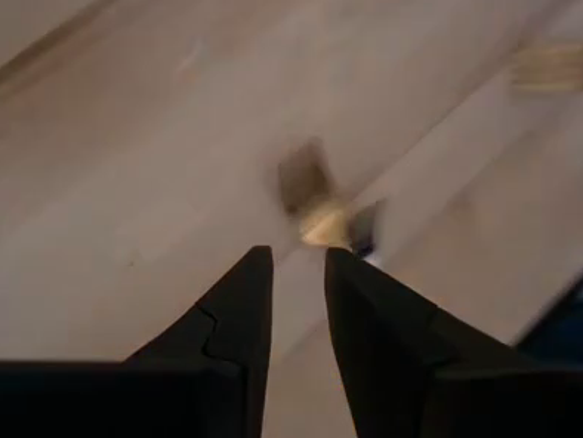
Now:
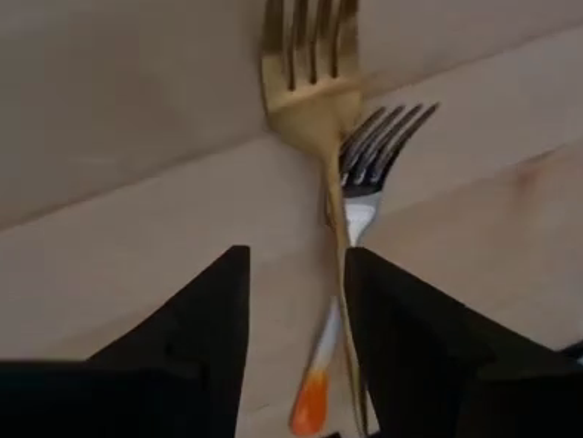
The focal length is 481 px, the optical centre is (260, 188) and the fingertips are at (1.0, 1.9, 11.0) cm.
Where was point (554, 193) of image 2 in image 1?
[486, 206]
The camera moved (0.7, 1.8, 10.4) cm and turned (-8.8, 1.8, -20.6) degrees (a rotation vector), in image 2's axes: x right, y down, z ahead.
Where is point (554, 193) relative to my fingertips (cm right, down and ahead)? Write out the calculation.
In image 1: (486, 206)
Lens distortion: small
Corrected for the turn = (486, 206) rotated by (8.8, -1.8, 20.6) degrees = (459, 208)
Parallax in x = 459 - 554 = -95 px
Pixels from centre = 459 - 260 = 199 px
Depth = (focal length * move right - pixels from centre * move ahead) / parallax = (481 * 0.7 - 199 * 10.4) / (-95) = (336.7 - 2069.6) / (-95) = -1732.9 / (-95) = 18.2 cm
Right of the camera = (x - centre x) * depth / focal length = (554 - 260) * 18.2 / 481 = 11.1 cm
Down from the camera = (y - centre y) * depth / focal length = (193 - 188) * 18.2 / 481 = 0.2 cm
From the fingertips = (right, down, depth) - fingertips = (11.1, 0.2, 18.2) - (1.0, 1.9, 11.0) = (10.1, -1.7, 7.2) cm
Between the fingers? no
